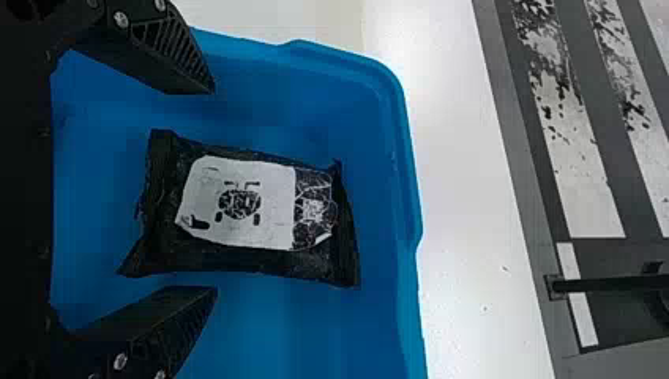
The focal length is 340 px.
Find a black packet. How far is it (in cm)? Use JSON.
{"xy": [175, 248], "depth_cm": 18.9}
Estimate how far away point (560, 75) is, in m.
1.843
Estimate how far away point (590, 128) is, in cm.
180.0
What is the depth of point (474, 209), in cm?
32.2
